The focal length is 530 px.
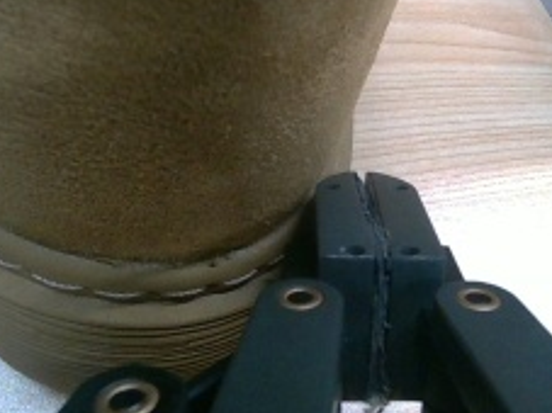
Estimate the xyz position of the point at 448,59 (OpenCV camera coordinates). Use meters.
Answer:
(0.066, -0.057, 0.199)

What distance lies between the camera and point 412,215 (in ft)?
0.309

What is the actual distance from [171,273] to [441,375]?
47mm

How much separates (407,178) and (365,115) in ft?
0.088

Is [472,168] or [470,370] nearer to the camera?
[470,370]

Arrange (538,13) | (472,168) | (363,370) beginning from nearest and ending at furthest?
(363,370)
(472,168)
(538,13)

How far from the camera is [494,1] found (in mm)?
222

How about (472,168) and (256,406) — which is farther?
(472,168)

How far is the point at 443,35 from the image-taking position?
20.6 centimetres

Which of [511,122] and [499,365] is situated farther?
[511,122]

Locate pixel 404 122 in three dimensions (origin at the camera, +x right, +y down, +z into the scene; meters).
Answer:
(0.044, -0.029, 0.179)

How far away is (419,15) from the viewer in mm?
209

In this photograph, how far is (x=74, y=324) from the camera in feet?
0.319

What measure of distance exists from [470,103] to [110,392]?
167mm

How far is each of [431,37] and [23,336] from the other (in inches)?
6.83

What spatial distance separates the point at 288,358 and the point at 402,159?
4.72 inches

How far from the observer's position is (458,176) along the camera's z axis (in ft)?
0.562

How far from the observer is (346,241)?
0.086 meters

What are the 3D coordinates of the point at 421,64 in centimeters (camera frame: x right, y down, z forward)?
(5.5, -5.3, 19.5)

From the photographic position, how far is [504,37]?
0.211 metres

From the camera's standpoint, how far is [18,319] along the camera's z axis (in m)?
0.104

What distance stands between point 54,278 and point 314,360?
0.193ft

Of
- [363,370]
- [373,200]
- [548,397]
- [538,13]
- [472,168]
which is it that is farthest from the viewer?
[538,13]
